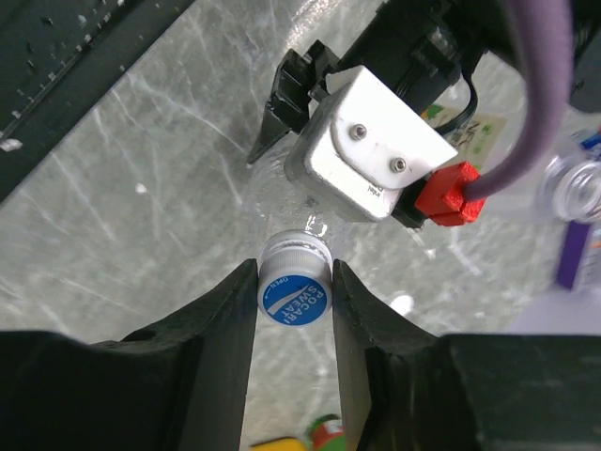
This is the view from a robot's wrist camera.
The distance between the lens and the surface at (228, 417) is 9.6 centimeters.
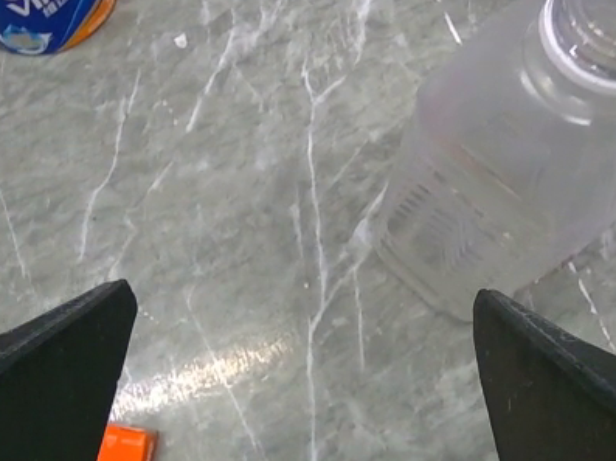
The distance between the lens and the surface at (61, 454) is 11.3 centimeters.
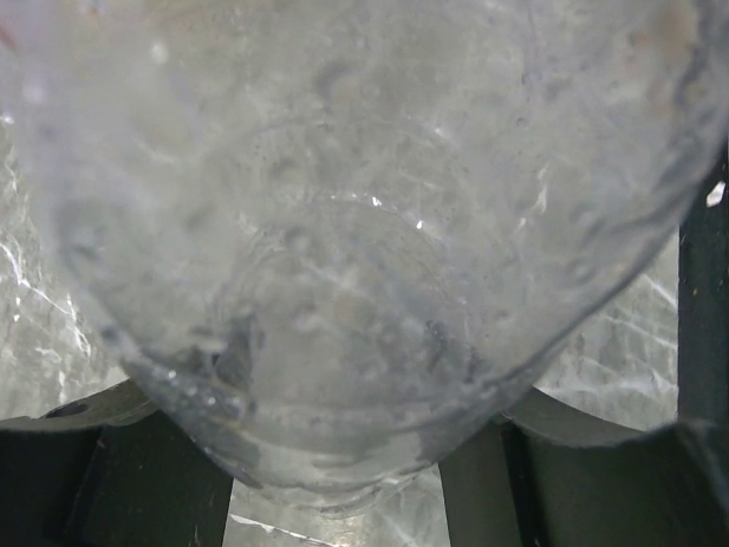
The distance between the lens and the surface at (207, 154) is 27.2 centimeters.
